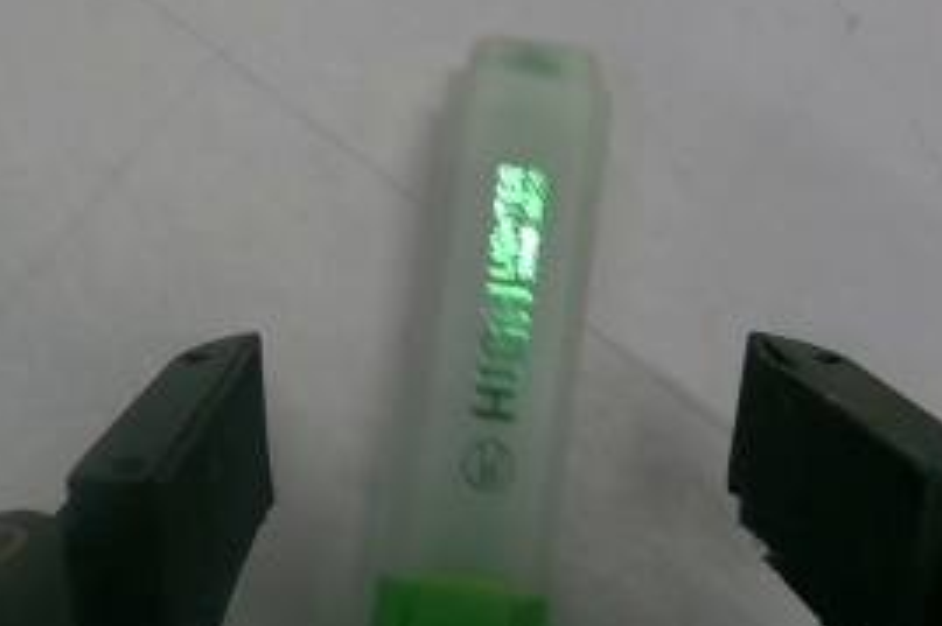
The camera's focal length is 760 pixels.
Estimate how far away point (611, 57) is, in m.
0.133
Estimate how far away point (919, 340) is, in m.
0.129
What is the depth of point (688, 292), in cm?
12.8
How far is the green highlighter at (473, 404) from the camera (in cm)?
11.1
